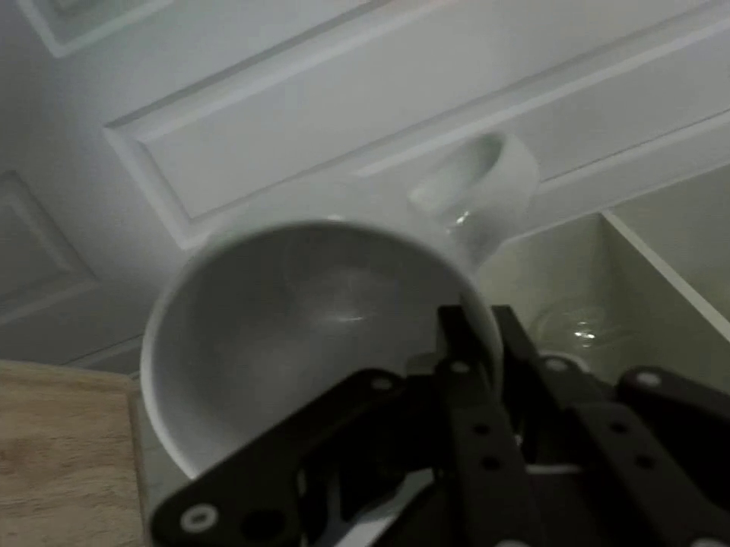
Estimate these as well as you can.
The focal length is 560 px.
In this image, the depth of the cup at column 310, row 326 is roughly 216 mm.
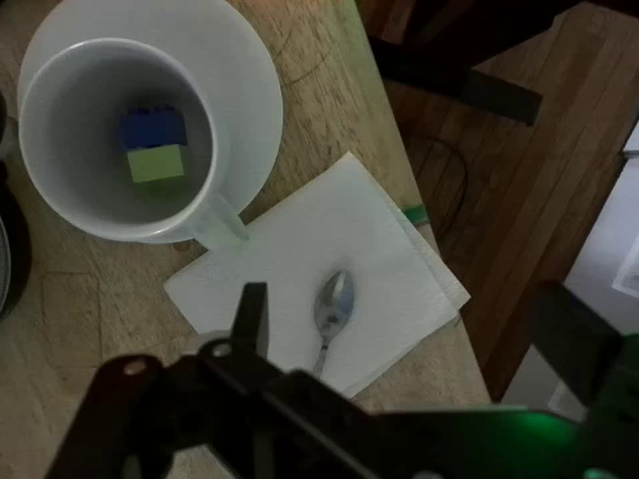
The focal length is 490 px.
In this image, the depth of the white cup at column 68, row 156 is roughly 255 mm.
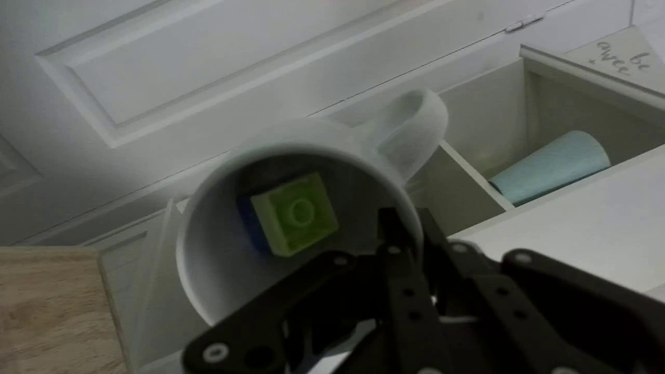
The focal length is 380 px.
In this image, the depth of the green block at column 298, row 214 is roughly 200 mm.
